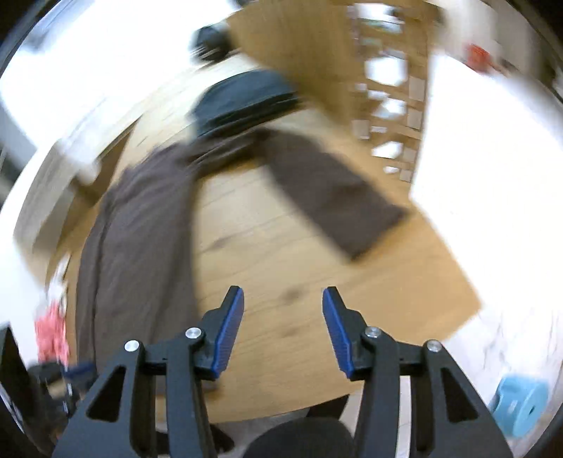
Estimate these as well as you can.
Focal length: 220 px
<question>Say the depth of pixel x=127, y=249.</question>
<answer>Pixel x=127, y=249 sits about 288 mm away.</answer>
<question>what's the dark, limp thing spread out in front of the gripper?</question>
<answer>a piece of dark clothing</answer>
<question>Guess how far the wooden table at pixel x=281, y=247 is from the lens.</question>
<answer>That's 218 mm.</answer>
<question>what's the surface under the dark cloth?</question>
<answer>a light wooden tabletop</answer>
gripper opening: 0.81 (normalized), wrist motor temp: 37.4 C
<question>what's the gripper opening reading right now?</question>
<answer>The gripper opening reads 0.81 (normalized).</answer>
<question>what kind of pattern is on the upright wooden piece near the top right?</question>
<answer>a row of cut-out openings</answer>
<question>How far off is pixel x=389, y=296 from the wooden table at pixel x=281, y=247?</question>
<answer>Straight line: 114 mm.</answer>
